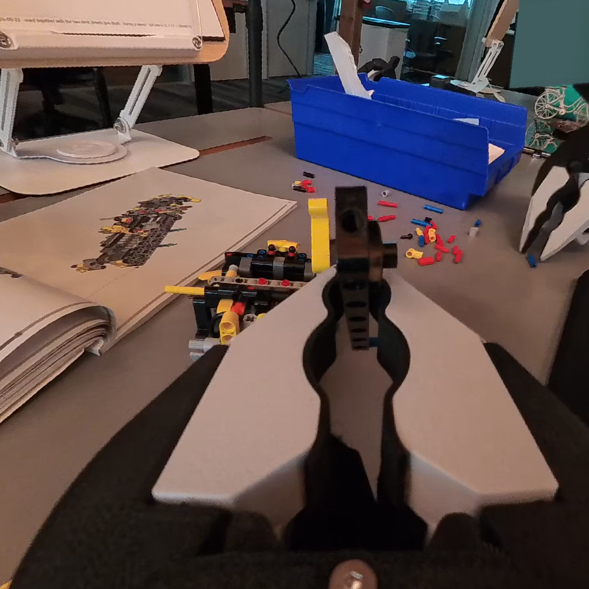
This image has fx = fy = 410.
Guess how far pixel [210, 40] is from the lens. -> 20.8 inches
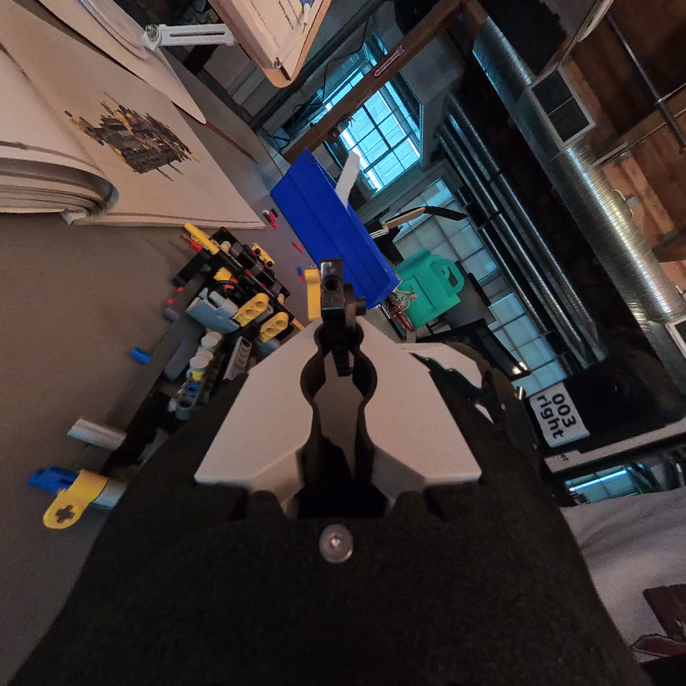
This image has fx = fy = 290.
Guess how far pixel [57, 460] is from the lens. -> 4.1 inches
